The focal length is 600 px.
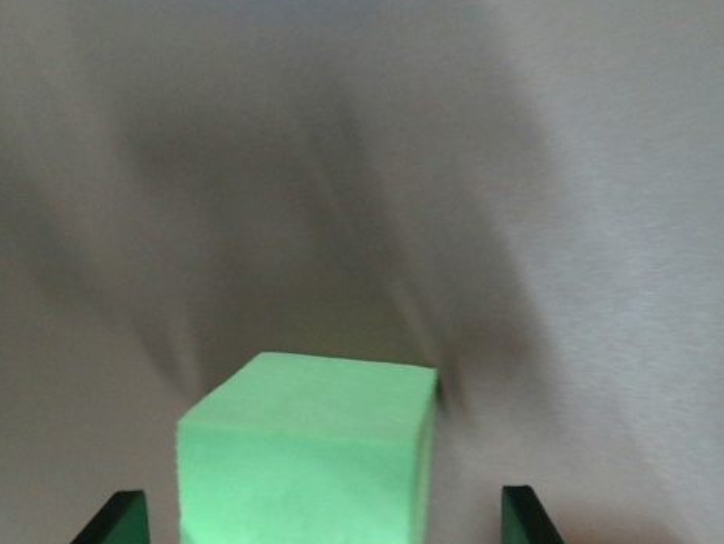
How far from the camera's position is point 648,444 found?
0.185m

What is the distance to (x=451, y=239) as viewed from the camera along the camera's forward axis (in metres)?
0.186

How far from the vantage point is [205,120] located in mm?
194

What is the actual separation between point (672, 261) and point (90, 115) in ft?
0.624

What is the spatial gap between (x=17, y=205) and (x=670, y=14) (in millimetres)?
217

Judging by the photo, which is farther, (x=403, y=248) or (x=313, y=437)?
(x=403, y=248)

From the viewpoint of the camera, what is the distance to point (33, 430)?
22.3cm

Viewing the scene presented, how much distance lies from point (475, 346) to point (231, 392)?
0.077m

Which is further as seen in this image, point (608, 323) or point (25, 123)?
point (25, 123)

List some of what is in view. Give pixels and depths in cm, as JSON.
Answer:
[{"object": "green block", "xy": [304, 512], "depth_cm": 13.8}]

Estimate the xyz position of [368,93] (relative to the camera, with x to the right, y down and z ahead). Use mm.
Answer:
(2, -54, 184)

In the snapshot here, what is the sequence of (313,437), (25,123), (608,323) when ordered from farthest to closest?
(25,123) > (608,323) > (313,437)

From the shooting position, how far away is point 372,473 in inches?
5.28

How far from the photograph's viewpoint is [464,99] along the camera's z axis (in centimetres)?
17.9

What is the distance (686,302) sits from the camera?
177mm

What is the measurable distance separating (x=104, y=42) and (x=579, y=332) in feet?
0.583

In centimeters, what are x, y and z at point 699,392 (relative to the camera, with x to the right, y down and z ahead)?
(10.3, 3.7, 18.0)

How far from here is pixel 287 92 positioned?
0.616 feet
